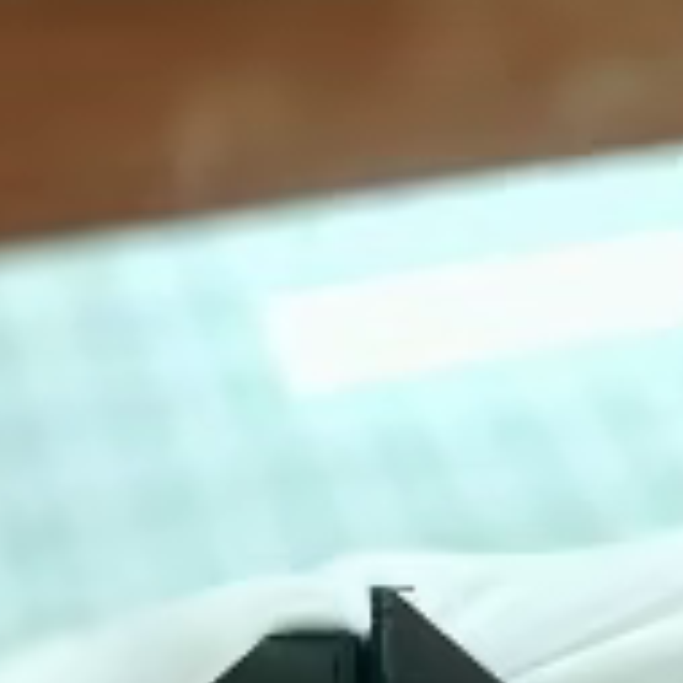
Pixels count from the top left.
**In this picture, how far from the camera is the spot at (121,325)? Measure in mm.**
829

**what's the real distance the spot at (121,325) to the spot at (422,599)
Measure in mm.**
262

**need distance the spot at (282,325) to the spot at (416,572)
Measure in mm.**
196

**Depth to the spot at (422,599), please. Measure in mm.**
736

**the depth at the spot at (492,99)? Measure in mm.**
964

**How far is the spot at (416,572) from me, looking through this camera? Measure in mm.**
746

